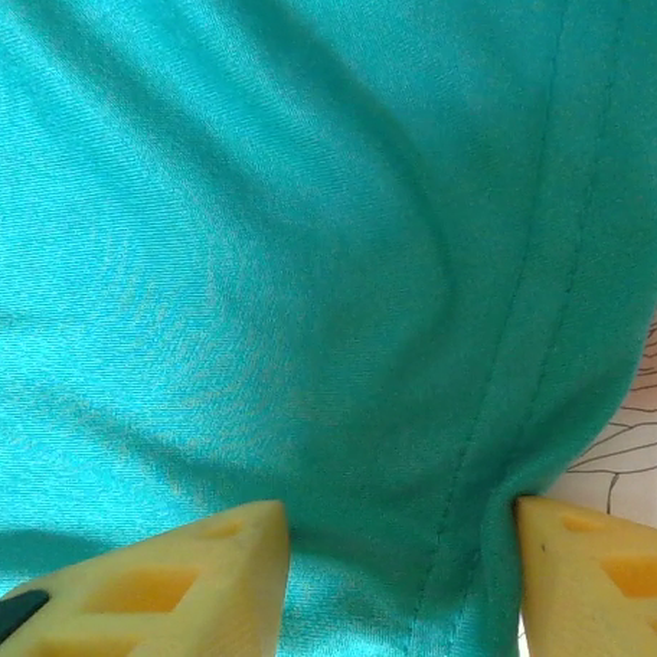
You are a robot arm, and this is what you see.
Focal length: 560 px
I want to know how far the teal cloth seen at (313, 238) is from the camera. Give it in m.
0.090 meters

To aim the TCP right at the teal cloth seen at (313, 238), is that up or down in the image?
up

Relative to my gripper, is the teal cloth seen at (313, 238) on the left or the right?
left

